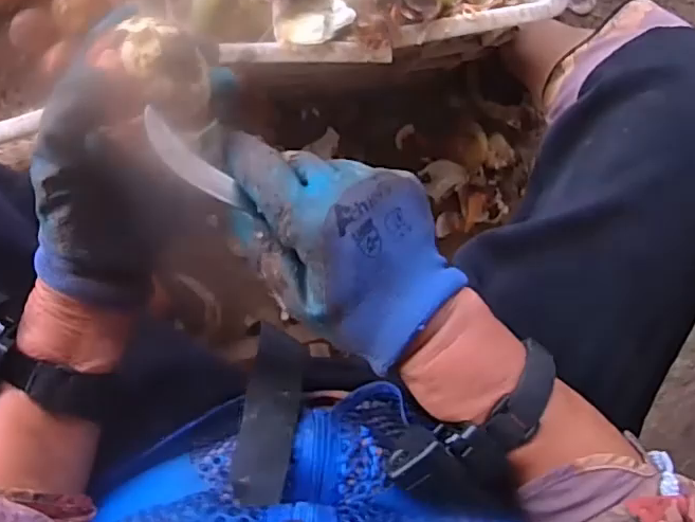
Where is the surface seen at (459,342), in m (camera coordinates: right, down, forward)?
(0.059, 0.043, 0.335)

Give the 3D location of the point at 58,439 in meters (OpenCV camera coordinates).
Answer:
(-0.156, 0.107, 0.336)

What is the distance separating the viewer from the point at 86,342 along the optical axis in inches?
13.48

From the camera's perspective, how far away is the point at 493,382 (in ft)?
1.101

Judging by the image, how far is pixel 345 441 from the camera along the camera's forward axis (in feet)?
1.180

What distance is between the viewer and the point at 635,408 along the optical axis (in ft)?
1.364

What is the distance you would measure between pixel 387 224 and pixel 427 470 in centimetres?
12.6

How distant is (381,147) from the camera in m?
0.763

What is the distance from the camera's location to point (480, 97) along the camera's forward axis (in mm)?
749

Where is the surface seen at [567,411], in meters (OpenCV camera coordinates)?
(0.124, 0.085, 0.340)

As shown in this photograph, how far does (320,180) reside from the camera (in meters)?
0.323

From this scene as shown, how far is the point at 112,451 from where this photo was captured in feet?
1.243

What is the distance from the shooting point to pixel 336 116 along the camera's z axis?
2.549 feet
